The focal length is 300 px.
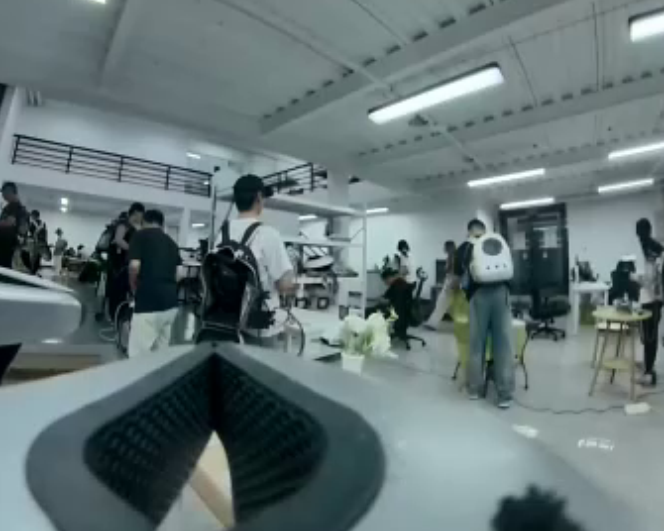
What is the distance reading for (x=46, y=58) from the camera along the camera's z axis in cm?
131.9

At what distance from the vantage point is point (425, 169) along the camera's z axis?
17.379 feet

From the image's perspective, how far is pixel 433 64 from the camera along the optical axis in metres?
2.34

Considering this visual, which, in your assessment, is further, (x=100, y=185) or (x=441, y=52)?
(x=100, y=185)

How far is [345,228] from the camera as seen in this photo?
421.2 centimetres

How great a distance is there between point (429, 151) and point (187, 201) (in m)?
3.87

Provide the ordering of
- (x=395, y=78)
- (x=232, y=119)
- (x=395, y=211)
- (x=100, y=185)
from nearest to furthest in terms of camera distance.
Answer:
(x=395, y=78) < (x=232, y=119) < (x=100, y=185) < (x=395, y=211)

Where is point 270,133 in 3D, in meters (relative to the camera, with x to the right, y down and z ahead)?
(-0.676, -1.581, 3.317)

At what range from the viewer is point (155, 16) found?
4.445 ft

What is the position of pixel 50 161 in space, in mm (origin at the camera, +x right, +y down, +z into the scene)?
(-5038, -1729, 3550)

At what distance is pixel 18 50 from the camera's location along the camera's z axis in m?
1.11

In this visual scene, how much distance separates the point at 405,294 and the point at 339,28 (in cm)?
368.9

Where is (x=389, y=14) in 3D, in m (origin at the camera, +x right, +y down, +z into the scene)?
(0.560, -1.746, 1.778)

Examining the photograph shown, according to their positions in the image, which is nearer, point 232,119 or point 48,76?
point 48,76

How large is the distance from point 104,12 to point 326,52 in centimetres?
179.5

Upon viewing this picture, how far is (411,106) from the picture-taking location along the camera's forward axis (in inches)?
98.04

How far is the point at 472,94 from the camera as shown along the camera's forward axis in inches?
116.40

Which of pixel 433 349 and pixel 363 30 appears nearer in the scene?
pixel 363 30

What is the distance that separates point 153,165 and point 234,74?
303.9 centimetres

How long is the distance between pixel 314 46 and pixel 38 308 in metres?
2.62

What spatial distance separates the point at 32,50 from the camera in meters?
1.18

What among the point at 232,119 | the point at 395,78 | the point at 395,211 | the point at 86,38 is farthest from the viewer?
the point at 395,211

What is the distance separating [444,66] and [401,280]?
3.04 meters
